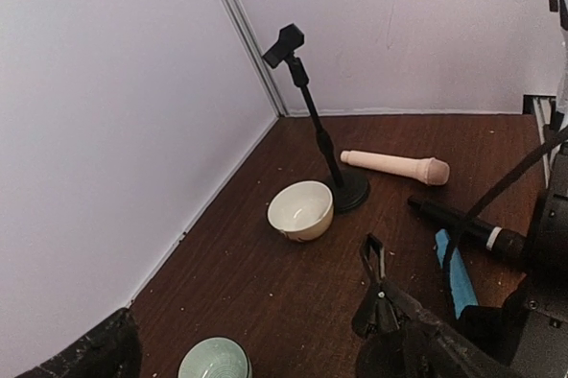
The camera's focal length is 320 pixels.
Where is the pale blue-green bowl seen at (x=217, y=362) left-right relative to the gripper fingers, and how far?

7.9 cm left

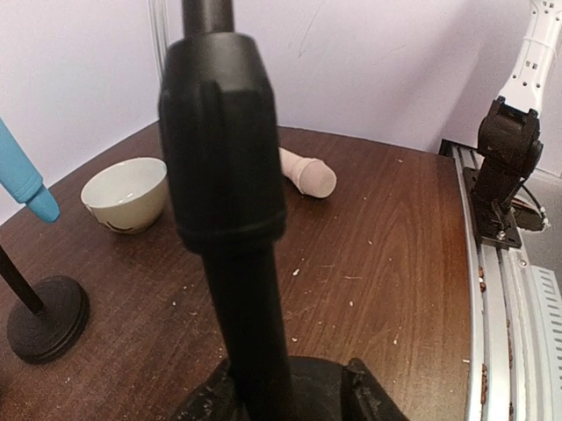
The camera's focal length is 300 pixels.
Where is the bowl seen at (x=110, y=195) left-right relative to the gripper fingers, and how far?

24.5 cm left

